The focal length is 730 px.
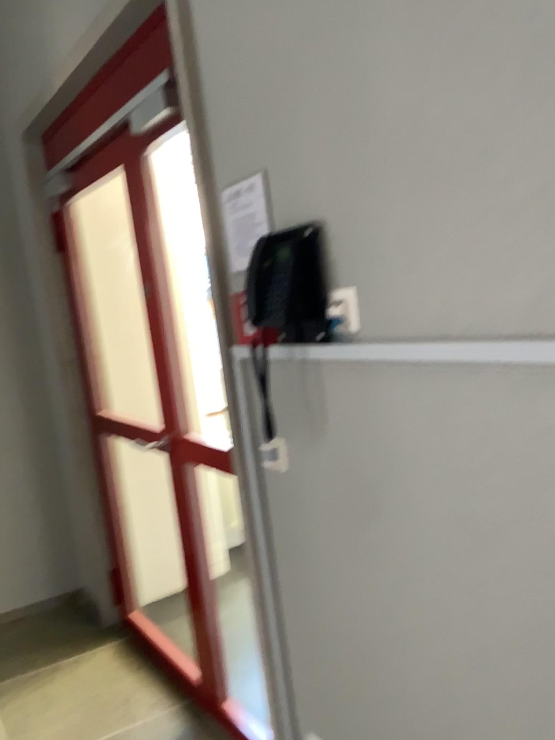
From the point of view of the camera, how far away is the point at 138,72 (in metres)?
2.27

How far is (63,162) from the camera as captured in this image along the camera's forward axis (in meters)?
3.14

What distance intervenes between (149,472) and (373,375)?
98.7 inches

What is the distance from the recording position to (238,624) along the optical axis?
11.4 ft

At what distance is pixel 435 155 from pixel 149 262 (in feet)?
4.85

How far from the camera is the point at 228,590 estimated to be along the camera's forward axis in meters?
3.93

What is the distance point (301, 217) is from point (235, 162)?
300 millimetres

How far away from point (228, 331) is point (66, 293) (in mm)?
1609

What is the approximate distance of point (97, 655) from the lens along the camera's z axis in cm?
332

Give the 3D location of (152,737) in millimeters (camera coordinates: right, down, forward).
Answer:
(-455, 1344, 2623)

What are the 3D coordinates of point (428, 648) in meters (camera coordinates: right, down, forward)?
(0.30, 0.55, 1.43)

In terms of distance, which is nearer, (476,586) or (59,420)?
(476,586)

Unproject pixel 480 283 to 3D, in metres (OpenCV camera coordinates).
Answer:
(0.32, -0.14, 1.17)

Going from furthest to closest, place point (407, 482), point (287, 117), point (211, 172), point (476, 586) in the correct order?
point (211, 172) → point (287, 117) → point (407, 482) → point (476, 586)

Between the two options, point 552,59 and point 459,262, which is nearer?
point 552,59

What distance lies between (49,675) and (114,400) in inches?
55.2

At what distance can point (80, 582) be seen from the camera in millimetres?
3990

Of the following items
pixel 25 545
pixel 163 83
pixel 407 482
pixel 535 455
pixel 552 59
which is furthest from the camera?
pixel 25 545

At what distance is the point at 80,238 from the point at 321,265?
2477 mm

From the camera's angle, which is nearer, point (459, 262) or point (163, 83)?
point (459, 262)

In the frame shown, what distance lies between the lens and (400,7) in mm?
1211

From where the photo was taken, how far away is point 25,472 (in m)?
3.88

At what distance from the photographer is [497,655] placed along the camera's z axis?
4.15 feet
